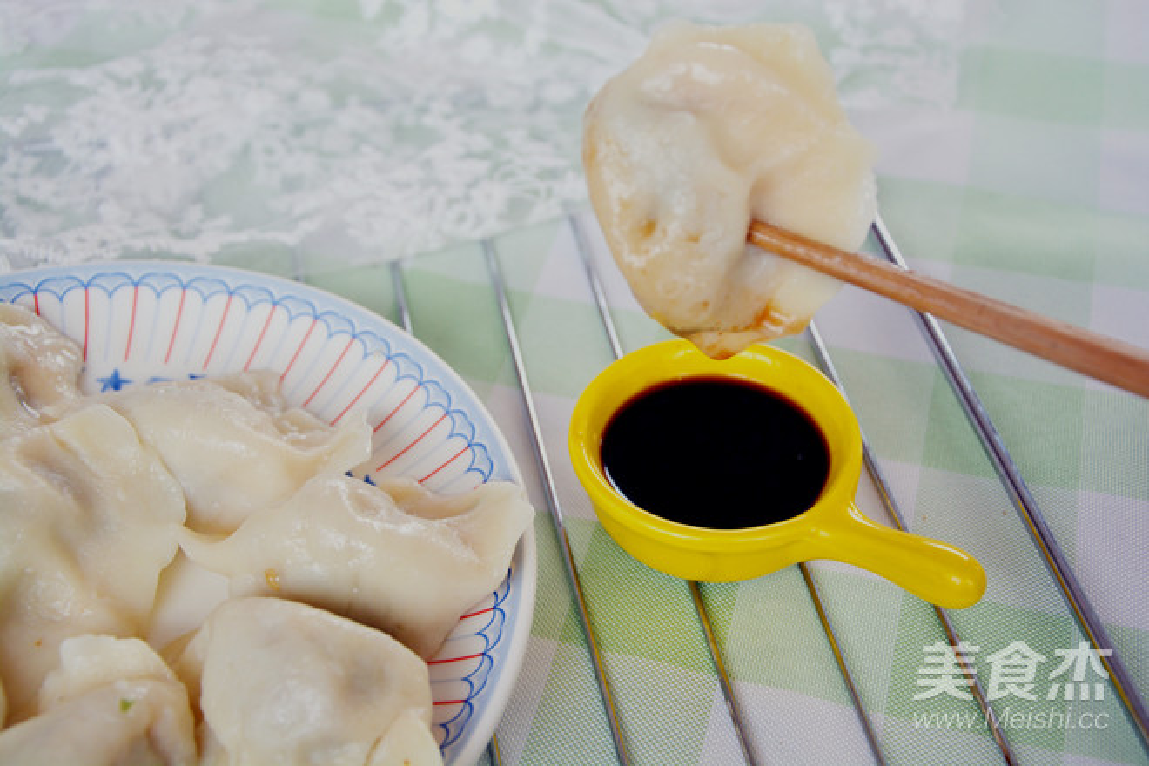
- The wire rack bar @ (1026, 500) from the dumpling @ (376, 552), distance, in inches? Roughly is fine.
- ~6in
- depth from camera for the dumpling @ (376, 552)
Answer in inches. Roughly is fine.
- ~14in
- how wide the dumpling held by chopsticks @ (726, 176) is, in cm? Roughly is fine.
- ~6cm
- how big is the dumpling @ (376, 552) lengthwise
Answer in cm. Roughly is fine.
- ~7cm
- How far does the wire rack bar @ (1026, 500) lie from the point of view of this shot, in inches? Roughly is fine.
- ~16in
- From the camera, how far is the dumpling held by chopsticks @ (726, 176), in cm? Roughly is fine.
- ~34cm
